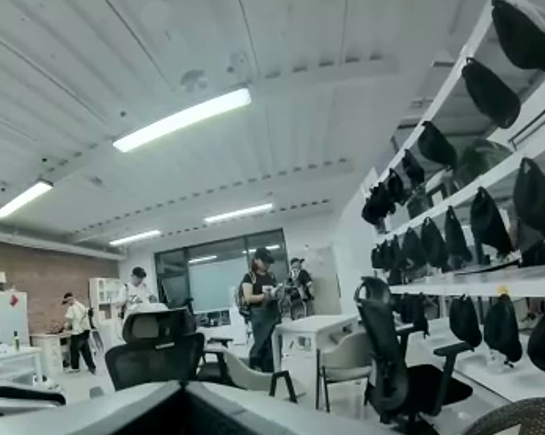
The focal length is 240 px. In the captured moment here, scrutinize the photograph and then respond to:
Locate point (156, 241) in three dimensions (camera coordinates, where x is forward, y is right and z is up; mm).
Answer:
(4444, -2347, -427)

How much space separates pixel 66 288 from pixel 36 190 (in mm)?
2962

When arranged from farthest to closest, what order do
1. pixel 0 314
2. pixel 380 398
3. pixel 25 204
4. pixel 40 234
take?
pixel 40 234 > pixel 25 204 > pixel 0 314 > pixel 380 398

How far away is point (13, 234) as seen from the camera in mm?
2487

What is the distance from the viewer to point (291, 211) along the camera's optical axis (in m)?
4.977

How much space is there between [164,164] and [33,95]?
5.654 feet

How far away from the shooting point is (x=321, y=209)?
16.466 ft

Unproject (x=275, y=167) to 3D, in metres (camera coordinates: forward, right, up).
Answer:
(3.706, 0.058, 0.749)

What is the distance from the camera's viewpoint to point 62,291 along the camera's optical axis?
3.309 meters

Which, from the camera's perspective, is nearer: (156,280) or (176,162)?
(176,162)

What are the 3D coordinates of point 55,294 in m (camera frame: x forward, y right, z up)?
(3.139, -4.141, -1.369)

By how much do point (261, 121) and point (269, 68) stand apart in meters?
0.711

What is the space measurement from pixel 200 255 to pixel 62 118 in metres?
3.456

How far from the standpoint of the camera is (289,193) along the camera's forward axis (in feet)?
14.691

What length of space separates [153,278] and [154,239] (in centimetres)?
83.7

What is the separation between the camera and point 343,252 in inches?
192.59

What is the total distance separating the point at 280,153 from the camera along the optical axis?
3349 mm

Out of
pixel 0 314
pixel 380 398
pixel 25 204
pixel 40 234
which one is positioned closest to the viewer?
pixel 380 398

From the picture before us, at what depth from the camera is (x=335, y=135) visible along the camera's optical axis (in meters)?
3.210

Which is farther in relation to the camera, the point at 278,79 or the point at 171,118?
the point at 278,79

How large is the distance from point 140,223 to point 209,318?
2.300 metres

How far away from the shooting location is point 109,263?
185.08 inches

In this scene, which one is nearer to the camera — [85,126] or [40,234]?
[85,126]
